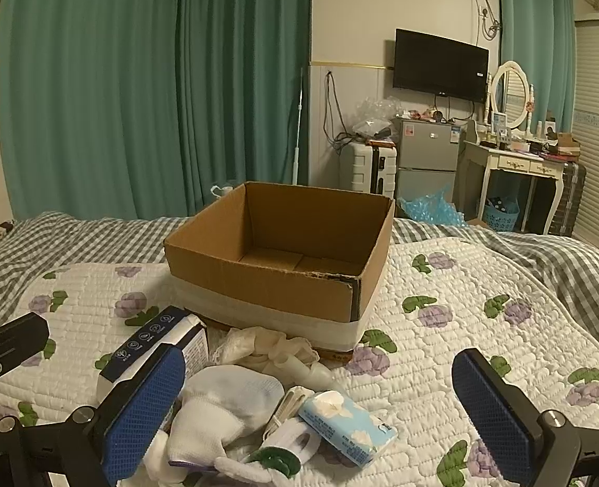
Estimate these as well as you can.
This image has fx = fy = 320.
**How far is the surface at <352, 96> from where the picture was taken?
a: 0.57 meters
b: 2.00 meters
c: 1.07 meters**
b

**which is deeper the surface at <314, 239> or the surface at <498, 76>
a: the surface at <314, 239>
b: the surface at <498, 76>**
b

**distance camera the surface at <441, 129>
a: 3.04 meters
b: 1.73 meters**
b

